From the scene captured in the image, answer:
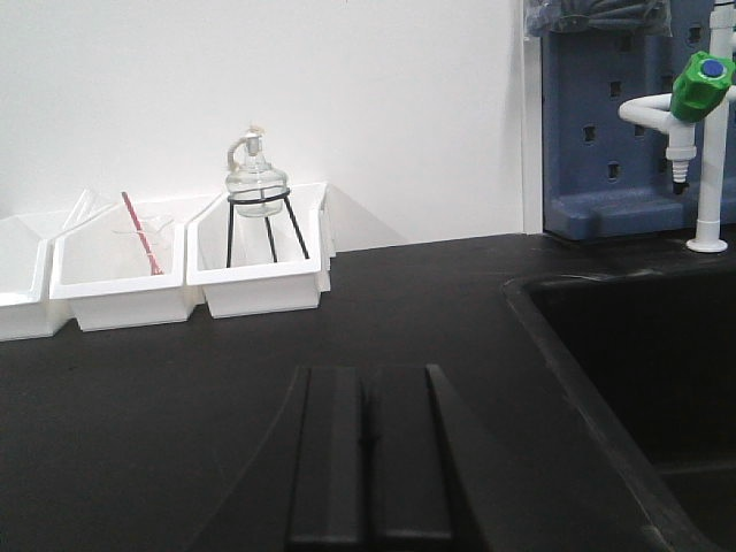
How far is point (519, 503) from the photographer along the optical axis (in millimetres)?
73

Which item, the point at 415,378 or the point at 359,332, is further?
the point at 359,332

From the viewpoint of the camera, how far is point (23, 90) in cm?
79.2

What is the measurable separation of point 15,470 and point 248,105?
0.54 m

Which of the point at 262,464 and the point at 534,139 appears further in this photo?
the point at 534,139

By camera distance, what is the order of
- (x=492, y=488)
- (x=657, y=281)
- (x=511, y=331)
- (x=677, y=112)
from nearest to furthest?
(x=492, y=488) → (x=677, y=112) → (x=511, y=331) → (x=657, y=281)

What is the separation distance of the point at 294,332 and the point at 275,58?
1.313 feet

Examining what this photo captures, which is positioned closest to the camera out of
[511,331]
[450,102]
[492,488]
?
[492,488]

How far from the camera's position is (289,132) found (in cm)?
81.9

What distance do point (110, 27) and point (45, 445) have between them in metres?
0.56

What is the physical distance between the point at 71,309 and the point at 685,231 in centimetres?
80.7

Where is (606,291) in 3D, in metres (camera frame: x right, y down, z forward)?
(0.267, 0.039, 0.637)

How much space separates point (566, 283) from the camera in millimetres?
664

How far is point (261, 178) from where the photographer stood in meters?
0.69

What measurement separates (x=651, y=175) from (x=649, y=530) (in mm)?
623

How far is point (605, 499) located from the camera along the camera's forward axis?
347 mm

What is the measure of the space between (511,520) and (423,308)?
1.880 feet

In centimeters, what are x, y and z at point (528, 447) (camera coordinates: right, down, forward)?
(11.3, 13.4, 40.0)

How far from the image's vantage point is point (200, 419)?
0.48m

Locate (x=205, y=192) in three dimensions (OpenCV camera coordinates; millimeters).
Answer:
(-240, -95, 843)

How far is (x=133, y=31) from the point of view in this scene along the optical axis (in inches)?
30.41

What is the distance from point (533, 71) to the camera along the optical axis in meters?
0.79

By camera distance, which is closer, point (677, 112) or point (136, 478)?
point (136, 478)
